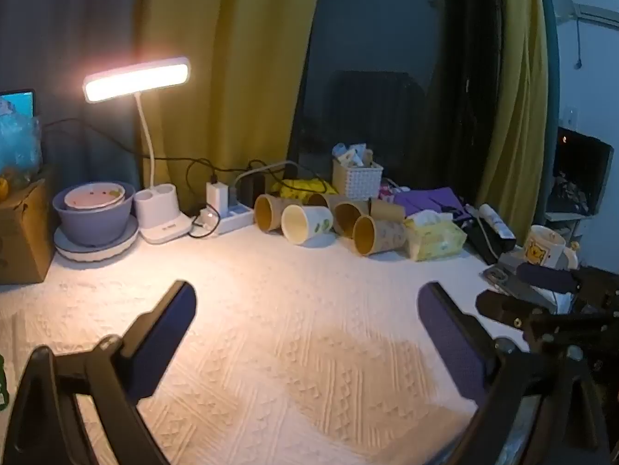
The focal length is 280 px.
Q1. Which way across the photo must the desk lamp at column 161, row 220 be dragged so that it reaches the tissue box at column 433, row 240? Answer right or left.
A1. Right

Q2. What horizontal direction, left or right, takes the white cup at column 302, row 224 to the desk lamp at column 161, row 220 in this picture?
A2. Left

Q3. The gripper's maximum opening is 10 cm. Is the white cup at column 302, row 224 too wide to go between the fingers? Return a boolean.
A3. False

